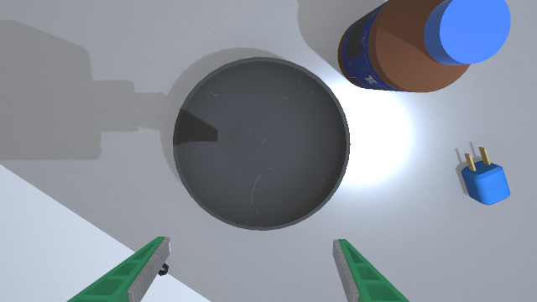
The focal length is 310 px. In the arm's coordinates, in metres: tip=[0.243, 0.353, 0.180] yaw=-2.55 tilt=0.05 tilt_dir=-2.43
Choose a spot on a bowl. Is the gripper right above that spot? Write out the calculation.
Bowl: at (261, 143)
Spot straight below the gripper: (256, 161)
Offset right in the image ≈ 0.004 m
Offset up in the image ≈ 0.015 m
Image right, in the arm's axes = (cos(yaw), sin(yaw)) = (cos(-2.55), sin(-2.55)) = (-0.830, -0.558)
Image up, in the arm's axes = (-sin(yaw), cos(yaw)) = (0.558, -0.830)
Move = offset right × image right + offset up × image up = 0.004 × (-0.830, -0.558) + 0.015 × (0.558, -0.830) = (0.005, -0.015) m
New position = tip + move = (0.243, 0.353) + (0.005, -0.015) = (0.248, 0.338) m
Length of the move = √(0.005² + (-0.015)²) = 0.016 m
Lined up (within 0.02 m)? 0.016 < 0.02, so yes
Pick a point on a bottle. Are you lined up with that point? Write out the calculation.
Bottle: at (421, 43)
Spot straight below the gripper: (256, 161)
Offset right in the image ≈ 0.079 m
Offset up in the image ≈ 0.084 m
Image right, in the arm's axes = (cos(yaw), sin(yaw)) = (cos(-2.55), sin(-2.55)) = (-0.830, -0.558)
Image up, in the arm's axes = (-sin(yaw), cos(yaw)) = (0.558, -0.830)
Move = offset right × image right + offset up × image up = 0.079 × (-0.830, -0.558) + 0.084 × (0.558, -0.830) = (-0.019, -0.114) m
New position = tip + move = (0.243, 0.353) + (-0.019, -0.114) = (0.224, 0.239) m
Length of the move = √((-0.019)² + (-0.114)²) = 0.116 m
Lined up (within 0.02 m)? 0.116 ≥ 0.02, so no
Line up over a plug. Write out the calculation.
Plug: at (485, 179)
Spot straight below the gripper: (256, 161)
Offset right in the image ≈ 0.184 m
Offset up in the image ≈ -0.011 m
Image right, in the arm's axes = (cos(yaw), sin(yaw)) = (cos(-2.55), sin(-2.55)) = (-0.830, -0.558)
Image up, in the arm's axes = (-sin(yaw), cos(yaw)) = (0.558, -0.830)
Move = offset right × image right + offset up × image up = 0.184 × (-0.830, -0.558) + (-0.011) × (0.558, -0.830) = (-0.159, -0.094) m
New position = tip + move = (0.243, 0.353) + (-0.159, -0.094) = (0.084, 0.259) m
Length of the move = √((-0.159)² + (-0.094)²) = 0.185 m
Already lined up (within 0.02 m)? 0.185 ≥ 0.02, so no
